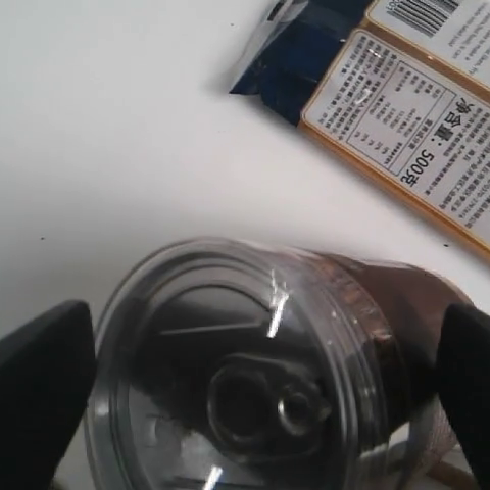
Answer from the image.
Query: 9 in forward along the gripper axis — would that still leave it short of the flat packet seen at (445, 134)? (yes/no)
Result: No.
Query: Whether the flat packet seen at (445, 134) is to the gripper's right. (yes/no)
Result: Yes.
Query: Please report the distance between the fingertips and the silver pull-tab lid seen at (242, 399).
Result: 1.6 cm.
